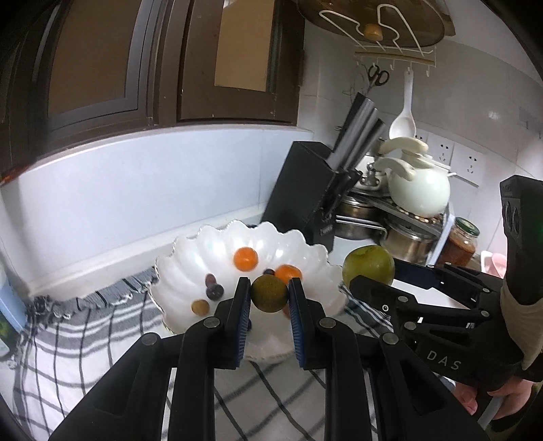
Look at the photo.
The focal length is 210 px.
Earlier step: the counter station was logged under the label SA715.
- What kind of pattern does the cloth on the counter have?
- Dark wavy lines
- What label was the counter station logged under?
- The counter station was logged under the label SA715.
- Less than 170mm between the lens and the small yellow-brown fruit at (268, 294)? (Y/N)
- Y
- How far off is point (385, 100) from whoever took this picture (millimetres)?
- ~401mm
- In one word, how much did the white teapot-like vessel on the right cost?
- Unknown
- Measure the small yellow fruit at (200, 307) to the small yellow-brown fruit at (268, 294), straight line. Give it in millimetres.
- ~205mm
- What depth does the camera see the white scalloped bowl at (176, 271) at (millimetres)?
- ~311mm
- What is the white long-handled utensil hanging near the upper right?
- A ladle or spoon
